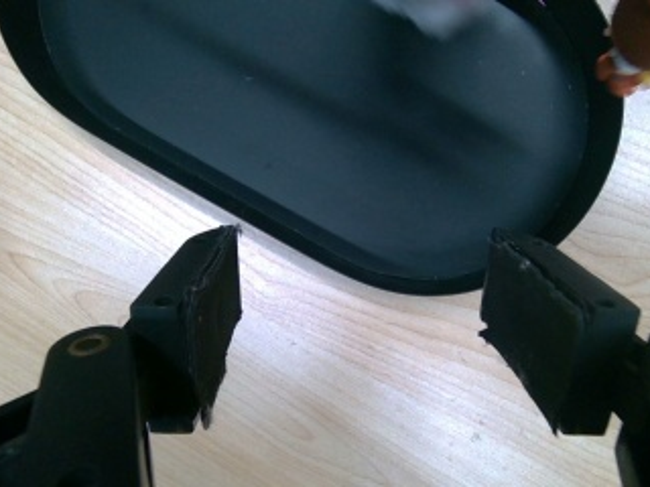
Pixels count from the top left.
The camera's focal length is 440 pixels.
What depth would a depth sensor at the camera report for the point at (281, 443)? Use inches. Round it. Digits only.
10
Range to the point at (187, 398)? Use inches. Round it. Digits only.
3
how much further back is the point at (305, 147) compared to the point at (547, 341)
Use inches. Round it. Digits only.
6
